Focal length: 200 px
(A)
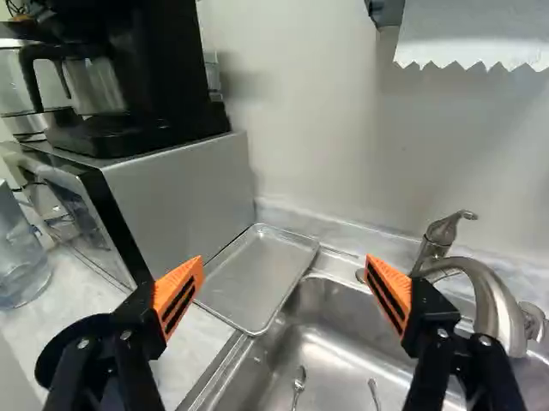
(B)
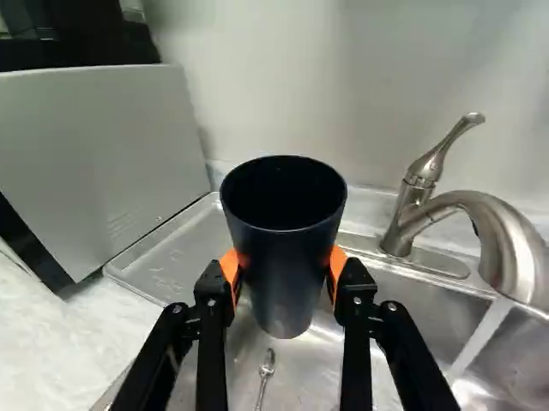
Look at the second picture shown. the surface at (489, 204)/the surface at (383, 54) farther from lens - the surface at (383, 54)
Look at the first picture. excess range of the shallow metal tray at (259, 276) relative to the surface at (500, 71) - 0.20 m
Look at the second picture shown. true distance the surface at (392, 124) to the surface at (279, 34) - 0.28 m
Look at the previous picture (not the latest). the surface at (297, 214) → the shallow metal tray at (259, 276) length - 0.22 m
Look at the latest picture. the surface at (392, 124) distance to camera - 0.39 m
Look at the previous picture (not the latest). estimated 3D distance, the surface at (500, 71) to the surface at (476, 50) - 0.21 m
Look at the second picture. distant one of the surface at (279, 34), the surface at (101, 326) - the surface at (279, 34)
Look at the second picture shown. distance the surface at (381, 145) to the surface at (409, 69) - 0.13 m
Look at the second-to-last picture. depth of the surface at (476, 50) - 0.21 m
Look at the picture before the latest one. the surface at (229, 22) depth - 0.49 m
